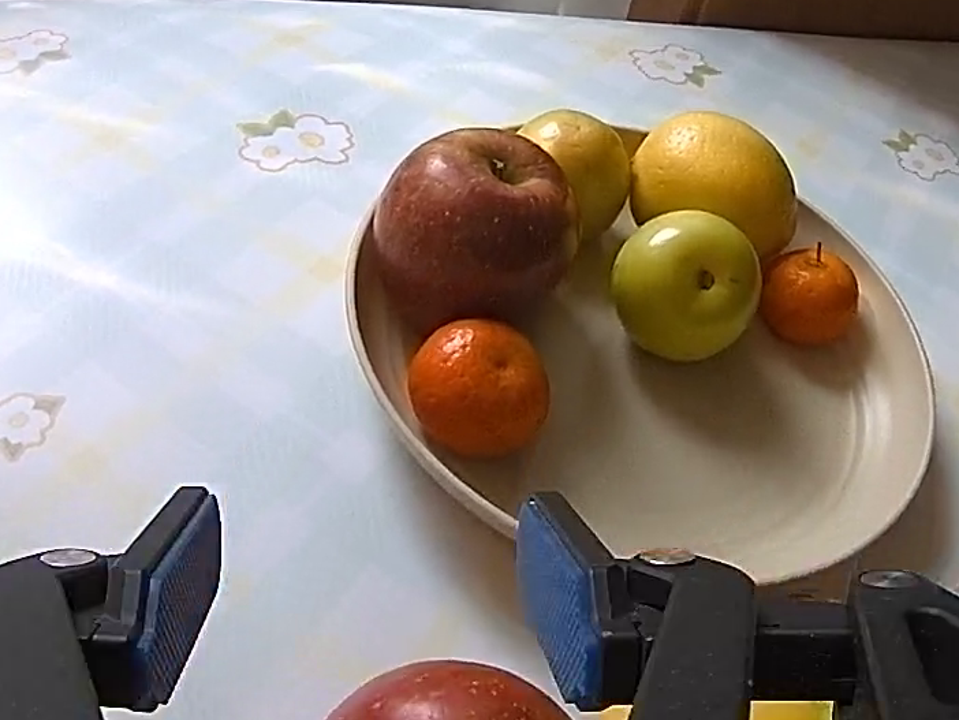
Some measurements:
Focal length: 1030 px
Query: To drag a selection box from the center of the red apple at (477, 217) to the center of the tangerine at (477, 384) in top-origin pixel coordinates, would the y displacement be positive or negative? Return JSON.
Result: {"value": "positive"}
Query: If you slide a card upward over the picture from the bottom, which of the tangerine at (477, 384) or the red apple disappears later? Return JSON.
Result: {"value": "the red apple"}
